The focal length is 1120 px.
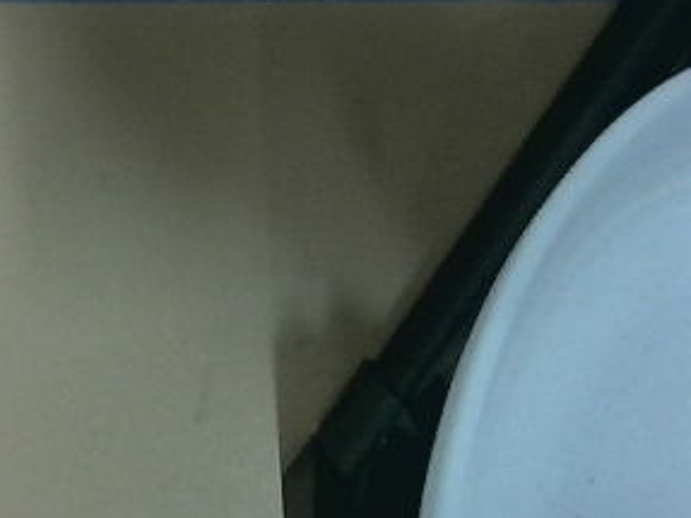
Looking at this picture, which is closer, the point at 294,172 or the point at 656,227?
the point at 656,227

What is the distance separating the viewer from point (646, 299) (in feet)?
0.656

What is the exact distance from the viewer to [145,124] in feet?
0.853

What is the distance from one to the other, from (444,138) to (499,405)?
97mm

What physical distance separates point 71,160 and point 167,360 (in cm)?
5.4

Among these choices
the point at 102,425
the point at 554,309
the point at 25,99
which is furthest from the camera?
the point at 102,425

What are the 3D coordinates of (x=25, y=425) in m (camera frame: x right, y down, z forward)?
(-0.079, 0.041, 0.276)

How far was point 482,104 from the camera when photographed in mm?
266

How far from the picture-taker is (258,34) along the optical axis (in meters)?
0.257

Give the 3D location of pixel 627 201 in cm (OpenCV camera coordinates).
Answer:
(4.8, -1.0, 19.0)

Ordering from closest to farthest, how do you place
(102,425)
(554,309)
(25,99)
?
(554,309) → (25,99) → (102,425)

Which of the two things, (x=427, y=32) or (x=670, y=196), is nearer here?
(x=670, y=196)

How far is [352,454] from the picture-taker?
10.51 inches

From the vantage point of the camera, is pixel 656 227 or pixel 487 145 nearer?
pixel 656 227

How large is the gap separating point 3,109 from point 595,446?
151 millimetres

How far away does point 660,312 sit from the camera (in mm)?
202

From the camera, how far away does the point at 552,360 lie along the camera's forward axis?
192 mm

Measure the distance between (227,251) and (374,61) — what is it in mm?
58

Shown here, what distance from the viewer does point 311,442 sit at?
282mm

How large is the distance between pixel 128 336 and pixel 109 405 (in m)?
0.019

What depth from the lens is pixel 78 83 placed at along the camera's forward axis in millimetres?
256

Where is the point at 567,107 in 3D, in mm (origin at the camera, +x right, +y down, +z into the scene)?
(52, -36, 263)

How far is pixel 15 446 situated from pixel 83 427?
1.7cm
